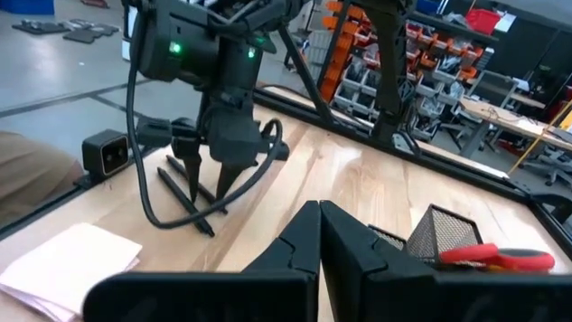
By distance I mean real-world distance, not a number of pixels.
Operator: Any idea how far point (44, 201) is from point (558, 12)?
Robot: 4924 mm.
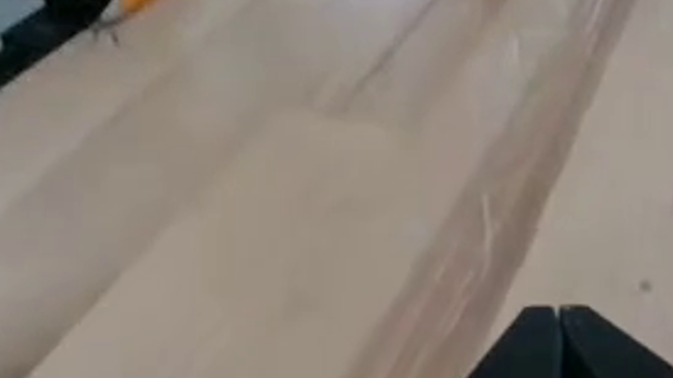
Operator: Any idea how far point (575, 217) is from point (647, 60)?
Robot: 84 mm.
